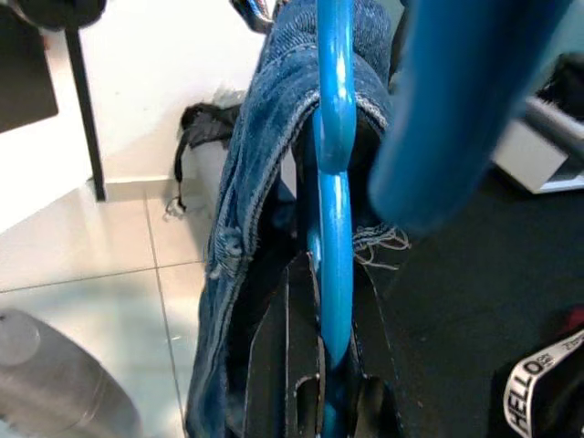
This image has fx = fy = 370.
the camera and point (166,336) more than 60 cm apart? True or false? true
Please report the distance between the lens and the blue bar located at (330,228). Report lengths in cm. It's about 7.6 cm away.
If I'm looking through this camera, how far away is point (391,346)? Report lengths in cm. The camera is 7.0 cm from point (391,346).
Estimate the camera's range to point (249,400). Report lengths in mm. Maybe 66 mm.
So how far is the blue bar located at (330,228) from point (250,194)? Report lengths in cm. My estimate is 4.2 cm.
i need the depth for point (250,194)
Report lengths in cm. Point (250,194) sits about 11.2 cm away.
